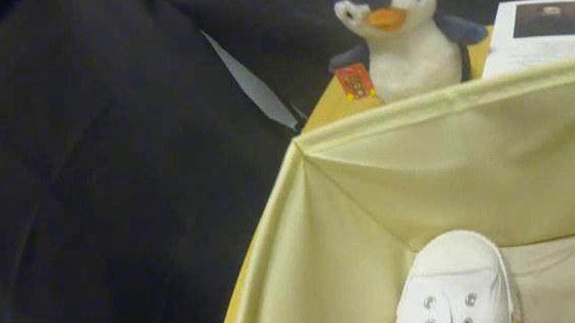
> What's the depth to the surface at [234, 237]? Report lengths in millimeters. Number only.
843
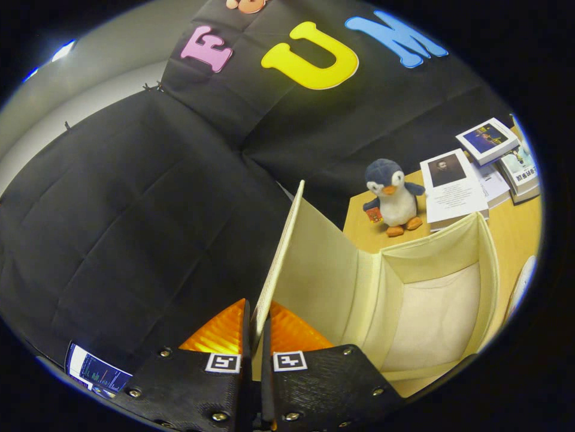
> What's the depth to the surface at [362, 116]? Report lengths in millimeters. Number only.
633
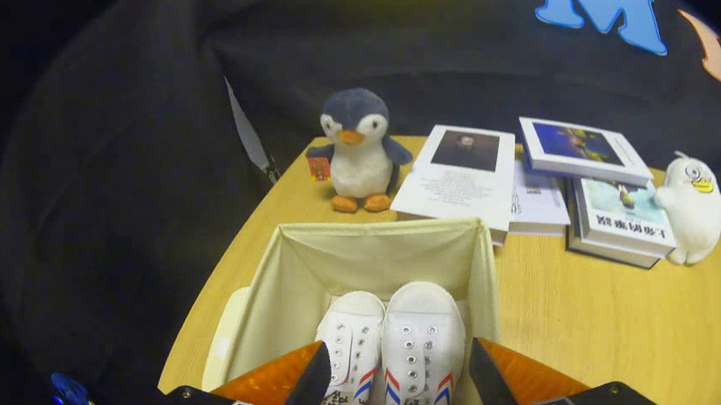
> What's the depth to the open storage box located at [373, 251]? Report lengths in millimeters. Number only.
269
